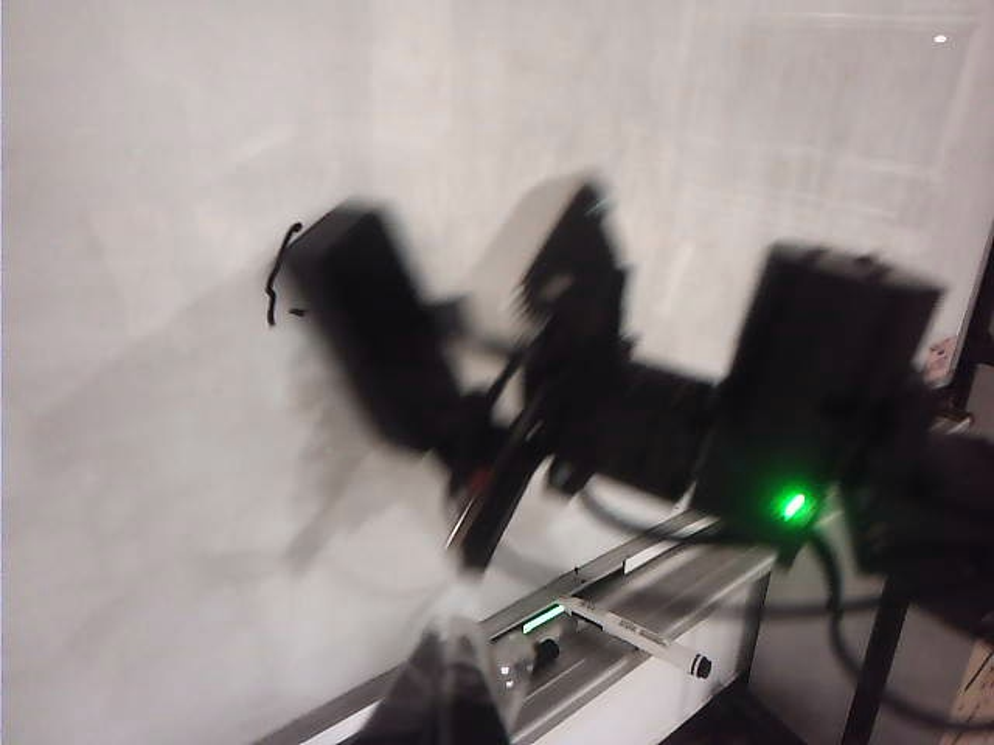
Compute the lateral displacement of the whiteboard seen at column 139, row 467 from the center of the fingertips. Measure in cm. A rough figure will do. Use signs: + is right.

-16

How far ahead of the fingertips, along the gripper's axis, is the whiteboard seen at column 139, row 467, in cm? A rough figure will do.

19

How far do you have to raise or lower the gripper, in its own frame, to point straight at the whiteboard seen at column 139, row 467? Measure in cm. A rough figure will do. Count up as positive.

-11

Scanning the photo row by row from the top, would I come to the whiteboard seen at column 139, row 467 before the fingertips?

yes

